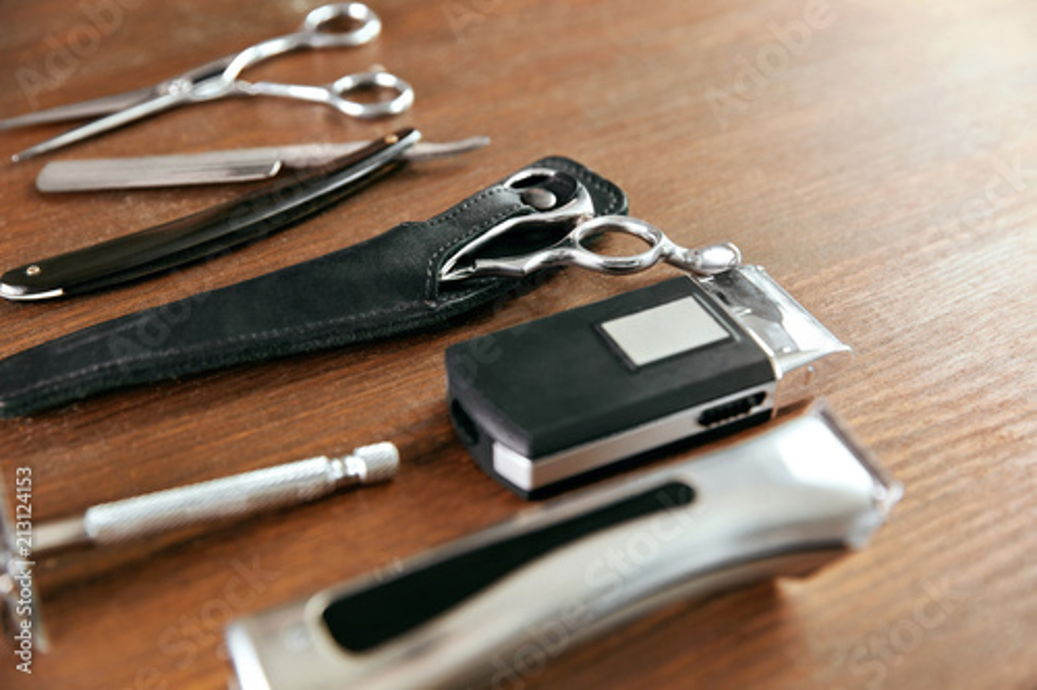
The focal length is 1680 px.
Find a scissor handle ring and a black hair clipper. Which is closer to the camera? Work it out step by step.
Scissor handle ring: at (625, 228), depth ≈ 46.2 cm
Black hair clipper: at (633, 374), depth ≈ 40.3 cm
Depths: 40.3 < 46.2
Closer to the camera: black hair clipper
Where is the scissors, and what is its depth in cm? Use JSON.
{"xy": [575, 243], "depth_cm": 45.4}
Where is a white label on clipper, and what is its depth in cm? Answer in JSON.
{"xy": [664, 330], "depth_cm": 41.5}
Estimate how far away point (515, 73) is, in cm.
56.1
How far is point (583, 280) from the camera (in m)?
0.469
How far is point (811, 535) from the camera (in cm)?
37.3
